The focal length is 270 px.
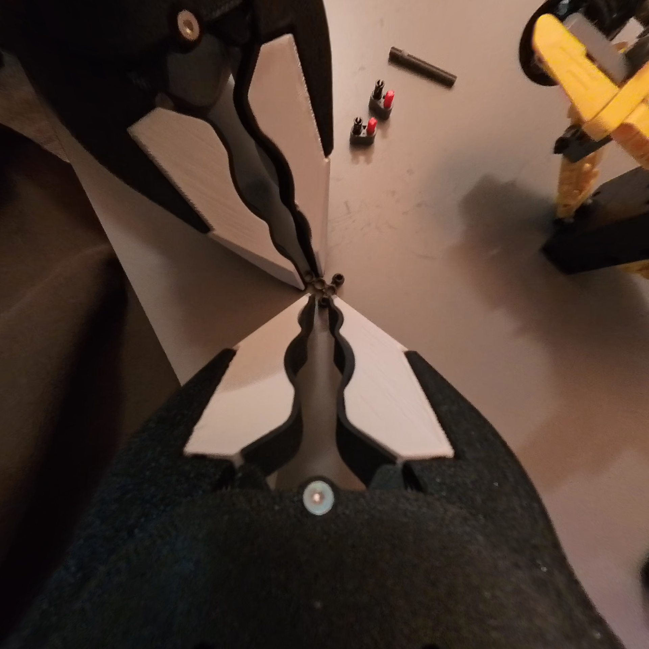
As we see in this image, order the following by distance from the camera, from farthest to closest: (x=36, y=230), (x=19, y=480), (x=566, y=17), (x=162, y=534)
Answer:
(x=36, y=230) → (x=19, y=480) → (x=566, y=17) → (x=162, y=534)

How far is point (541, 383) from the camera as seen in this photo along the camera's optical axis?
17.7 centimetres

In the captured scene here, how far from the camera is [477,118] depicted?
16.9cm

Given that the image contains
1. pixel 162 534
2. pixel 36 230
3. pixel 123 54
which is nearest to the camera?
pixel 162 534

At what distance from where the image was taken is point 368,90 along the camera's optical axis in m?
0.17

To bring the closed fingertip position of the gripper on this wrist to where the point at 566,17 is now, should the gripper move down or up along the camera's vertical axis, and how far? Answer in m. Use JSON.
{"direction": "up", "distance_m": 0.100}

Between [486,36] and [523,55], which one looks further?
[486,36]

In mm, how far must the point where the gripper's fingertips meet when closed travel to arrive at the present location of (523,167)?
151

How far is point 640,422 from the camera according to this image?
0.585ft

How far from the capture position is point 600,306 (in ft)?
0.57

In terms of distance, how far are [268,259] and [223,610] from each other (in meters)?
0.12

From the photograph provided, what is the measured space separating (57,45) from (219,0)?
0.149ft

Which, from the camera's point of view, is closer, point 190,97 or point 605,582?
point 190,97

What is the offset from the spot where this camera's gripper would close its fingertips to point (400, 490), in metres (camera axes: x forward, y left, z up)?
(-0.098, -0.015, -0.048)

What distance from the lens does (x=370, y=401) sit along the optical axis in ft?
0.25

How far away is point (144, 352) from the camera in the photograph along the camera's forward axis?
0.18 m

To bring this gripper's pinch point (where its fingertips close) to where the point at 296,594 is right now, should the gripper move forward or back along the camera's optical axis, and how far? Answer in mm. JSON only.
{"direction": "back", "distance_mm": 112}

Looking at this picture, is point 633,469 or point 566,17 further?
point 633,469

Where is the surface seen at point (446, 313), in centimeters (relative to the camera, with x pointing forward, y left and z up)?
(17.5, -7.8, 0.7)

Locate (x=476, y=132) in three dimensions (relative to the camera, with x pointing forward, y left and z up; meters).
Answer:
(0.170, -0.095, 0.120)

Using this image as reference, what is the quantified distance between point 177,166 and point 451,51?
7.27 inches

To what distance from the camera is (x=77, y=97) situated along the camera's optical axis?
80 mm

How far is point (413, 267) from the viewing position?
0.568 feet

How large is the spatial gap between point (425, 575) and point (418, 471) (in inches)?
0.78

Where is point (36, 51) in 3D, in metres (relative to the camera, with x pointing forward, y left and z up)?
(0.072, 0.077, 0.073)

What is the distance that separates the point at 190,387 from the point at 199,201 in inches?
2.91

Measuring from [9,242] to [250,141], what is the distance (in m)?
0.15
